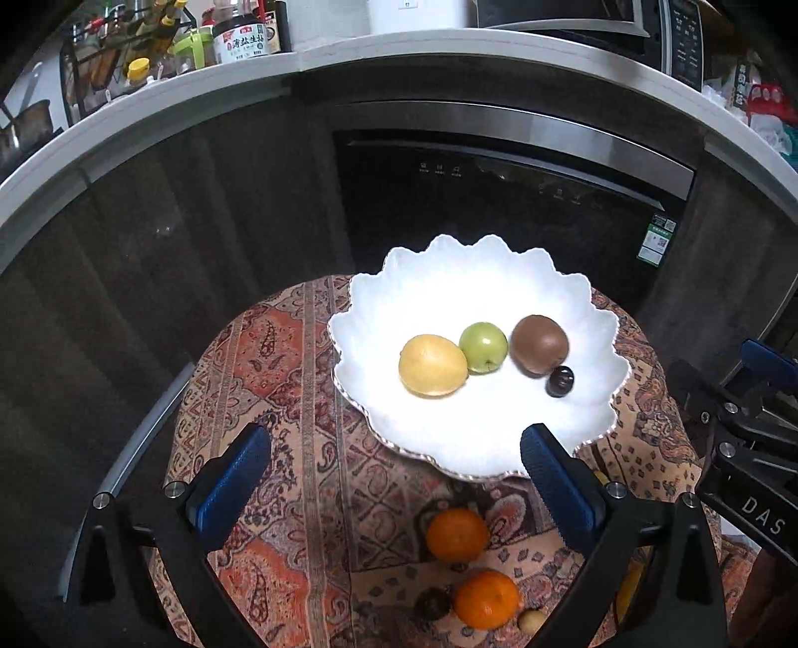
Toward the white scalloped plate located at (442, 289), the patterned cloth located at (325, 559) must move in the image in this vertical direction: up.
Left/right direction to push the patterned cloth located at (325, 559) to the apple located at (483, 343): right.
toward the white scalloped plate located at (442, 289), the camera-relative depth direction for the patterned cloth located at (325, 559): farther
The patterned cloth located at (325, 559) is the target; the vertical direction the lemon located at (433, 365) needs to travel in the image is down.
